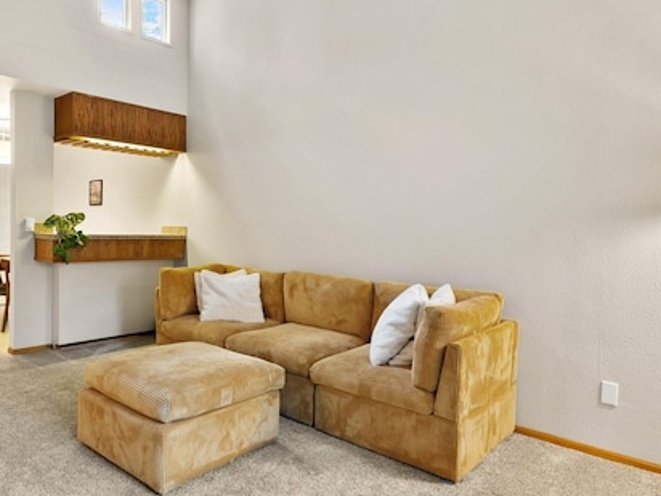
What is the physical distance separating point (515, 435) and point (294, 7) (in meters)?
3.63

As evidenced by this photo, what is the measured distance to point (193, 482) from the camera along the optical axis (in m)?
2.27

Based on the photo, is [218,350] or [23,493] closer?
[23,493]

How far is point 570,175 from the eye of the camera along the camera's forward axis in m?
2.96

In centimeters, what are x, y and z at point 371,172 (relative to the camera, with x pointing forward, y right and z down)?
(377, 29, -58)

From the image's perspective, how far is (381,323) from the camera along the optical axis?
2.88 metres

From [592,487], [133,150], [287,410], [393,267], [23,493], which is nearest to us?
[23,493]

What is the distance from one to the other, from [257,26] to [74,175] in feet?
10.1

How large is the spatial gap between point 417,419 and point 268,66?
3240mm

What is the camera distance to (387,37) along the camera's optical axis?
3637mm

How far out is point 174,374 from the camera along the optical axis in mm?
2305

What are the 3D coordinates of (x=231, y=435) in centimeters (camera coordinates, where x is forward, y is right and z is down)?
(243, -49, 91)

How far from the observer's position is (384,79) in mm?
3665

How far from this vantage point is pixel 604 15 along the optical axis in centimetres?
282

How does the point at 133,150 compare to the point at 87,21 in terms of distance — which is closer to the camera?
the point at 87,21

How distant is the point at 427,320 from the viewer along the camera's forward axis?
2455mm

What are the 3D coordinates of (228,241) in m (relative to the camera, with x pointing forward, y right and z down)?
(4.79, -1.01, -0.07)

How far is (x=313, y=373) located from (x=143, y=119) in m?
3.21

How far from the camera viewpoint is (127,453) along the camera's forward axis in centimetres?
226

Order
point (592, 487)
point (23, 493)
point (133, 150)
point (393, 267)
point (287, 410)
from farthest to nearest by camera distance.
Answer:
point (133, 150), point (393, 267), point (287, 410), point (592, 487), point (23, 493)

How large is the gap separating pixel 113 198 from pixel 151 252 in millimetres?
1399

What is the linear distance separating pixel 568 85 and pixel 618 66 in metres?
0.24

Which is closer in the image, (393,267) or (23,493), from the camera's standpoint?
(23,493)
